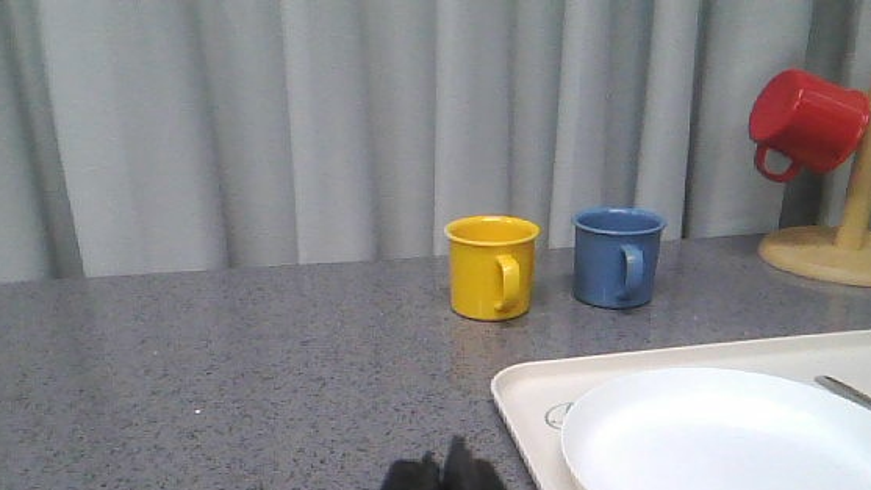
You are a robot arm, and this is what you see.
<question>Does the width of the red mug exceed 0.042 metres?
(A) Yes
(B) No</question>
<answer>A</answer>
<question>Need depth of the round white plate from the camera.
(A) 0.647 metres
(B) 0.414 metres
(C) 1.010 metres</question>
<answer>B</answer>
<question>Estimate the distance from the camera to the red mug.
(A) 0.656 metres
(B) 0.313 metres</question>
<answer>A</answer>
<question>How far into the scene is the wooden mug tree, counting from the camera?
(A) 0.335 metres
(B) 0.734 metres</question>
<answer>B</answer>
